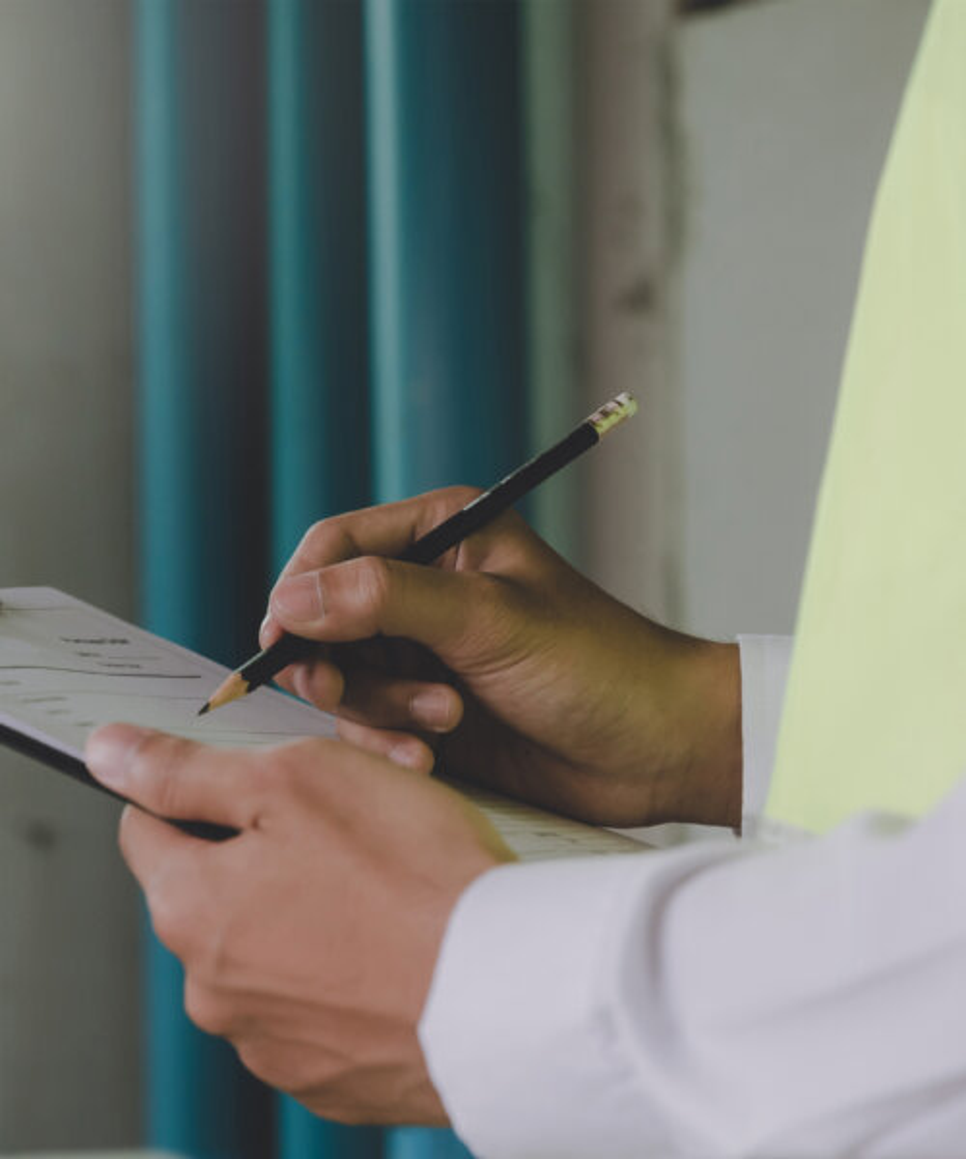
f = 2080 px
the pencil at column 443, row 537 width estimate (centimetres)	0.7
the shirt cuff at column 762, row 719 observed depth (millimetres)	690
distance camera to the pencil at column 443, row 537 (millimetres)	668
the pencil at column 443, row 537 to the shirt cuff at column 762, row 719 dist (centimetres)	12.3
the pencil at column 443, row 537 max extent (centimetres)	17.1
